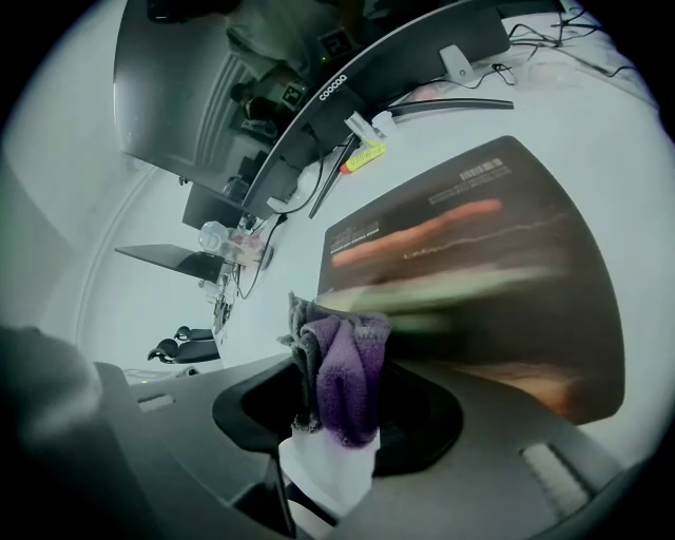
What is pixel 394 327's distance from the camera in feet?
0.353

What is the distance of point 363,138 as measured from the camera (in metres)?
0.200

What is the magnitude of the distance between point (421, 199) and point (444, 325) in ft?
0.341

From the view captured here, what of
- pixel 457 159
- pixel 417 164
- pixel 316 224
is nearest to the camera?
pixel 457 159

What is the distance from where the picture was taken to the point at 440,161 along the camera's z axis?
0.118 metres

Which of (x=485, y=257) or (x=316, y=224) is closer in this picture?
(x=485, y=257)

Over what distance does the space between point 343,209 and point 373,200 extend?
57mm

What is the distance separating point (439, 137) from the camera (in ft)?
0.412

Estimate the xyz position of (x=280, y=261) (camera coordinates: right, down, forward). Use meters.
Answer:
(-0.126, -0.027, 0.336)

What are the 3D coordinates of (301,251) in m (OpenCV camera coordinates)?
(-0.063, -0.038, 0.270)

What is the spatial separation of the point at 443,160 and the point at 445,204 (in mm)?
56

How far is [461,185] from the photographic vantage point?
0.320 ft

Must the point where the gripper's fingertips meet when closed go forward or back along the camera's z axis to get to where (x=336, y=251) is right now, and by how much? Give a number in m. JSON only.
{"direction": "forward", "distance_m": 0.081}

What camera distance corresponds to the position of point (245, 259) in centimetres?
35.8

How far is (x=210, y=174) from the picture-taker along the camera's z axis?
0.790 ft

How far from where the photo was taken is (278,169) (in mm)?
330

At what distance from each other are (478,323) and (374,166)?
0.219 metres

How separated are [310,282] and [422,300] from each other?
15.0cm

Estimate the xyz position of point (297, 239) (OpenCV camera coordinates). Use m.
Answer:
(-0.077, -0.065, 0.301)

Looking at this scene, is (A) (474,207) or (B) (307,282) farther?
(B) (307,282)

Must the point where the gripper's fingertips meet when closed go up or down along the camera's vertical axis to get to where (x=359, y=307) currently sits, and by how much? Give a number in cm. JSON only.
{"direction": "up", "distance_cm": 2.3}

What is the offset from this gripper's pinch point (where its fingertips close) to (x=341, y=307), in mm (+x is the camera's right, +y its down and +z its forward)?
(10, -20, 47)

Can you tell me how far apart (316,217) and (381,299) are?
20.1 cm

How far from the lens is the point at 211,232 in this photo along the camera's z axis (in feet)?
0.955

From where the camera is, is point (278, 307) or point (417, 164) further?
point (278, 307)

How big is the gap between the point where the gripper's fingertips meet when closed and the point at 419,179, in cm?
16.9

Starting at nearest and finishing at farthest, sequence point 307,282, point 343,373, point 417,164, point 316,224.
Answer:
point 343,373 < point 417,164 < point 307,282 < point 316,224
